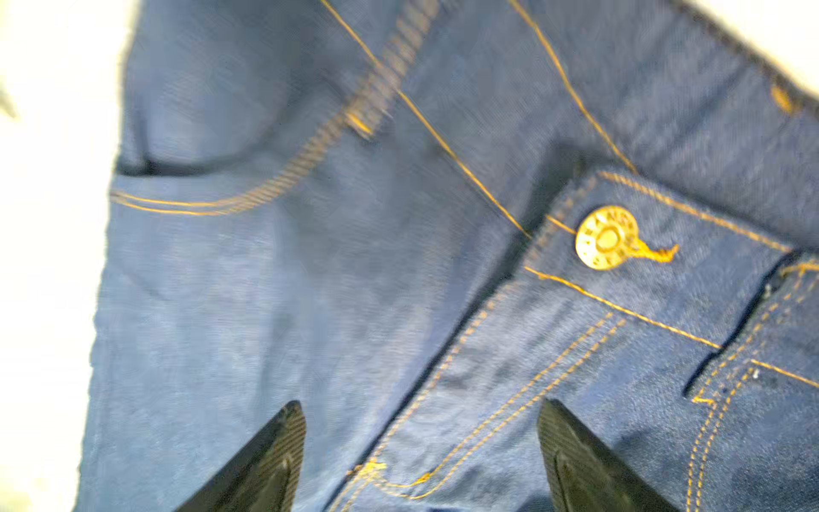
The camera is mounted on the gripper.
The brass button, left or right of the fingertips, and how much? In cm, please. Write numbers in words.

Right by seven centimetres

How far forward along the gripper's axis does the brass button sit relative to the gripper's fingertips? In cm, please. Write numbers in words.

Three centimetres

